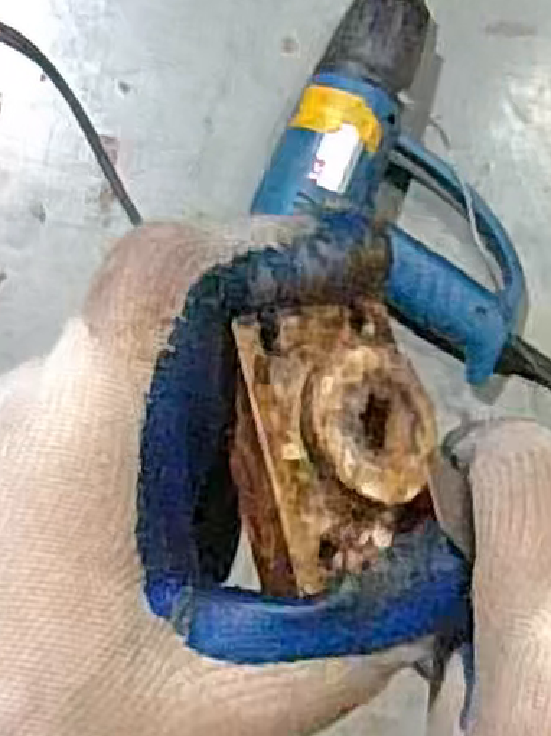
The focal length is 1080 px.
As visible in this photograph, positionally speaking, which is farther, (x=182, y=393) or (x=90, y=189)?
(x=90, y=189)

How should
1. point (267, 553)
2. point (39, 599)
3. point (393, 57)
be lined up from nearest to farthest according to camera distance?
point (39, 599) → point (267, 553) → point (393, 57)

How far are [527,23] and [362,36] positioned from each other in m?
0.136

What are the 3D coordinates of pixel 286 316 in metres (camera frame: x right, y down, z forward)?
(0.002, -0.011, 0.218)

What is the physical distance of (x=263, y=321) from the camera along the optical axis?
0.215m

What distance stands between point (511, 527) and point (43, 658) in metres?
0.087

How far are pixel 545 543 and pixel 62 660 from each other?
3.49 inches

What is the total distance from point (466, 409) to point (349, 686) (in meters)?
0.544

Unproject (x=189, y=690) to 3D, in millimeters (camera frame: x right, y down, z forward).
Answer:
(-15, 56, 199)

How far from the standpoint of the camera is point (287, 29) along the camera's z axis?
0.753 m

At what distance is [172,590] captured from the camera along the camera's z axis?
0.201 m

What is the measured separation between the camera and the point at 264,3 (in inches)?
29.63

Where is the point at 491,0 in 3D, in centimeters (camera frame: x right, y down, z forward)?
(15.5, -26.3, 75.2)

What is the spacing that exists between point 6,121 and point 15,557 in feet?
2.006

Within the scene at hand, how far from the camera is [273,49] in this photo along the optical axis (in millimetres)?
753

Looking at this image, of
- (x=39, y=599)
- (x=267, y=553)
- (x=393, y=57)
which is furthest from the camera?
(x=393, y=57)

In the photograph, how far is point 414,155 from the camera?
715mm

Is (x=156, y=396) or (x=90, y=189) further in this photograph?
(x=90, y=189)

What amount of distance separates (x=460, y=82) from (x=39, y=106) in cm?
29.8

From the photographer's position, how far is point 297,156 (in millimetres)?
685

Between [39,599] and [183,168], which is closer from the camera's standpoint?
[39,599]

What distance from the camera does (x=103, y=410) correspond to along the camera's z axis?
0.192 m

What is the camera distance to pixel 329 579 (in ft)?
0.683
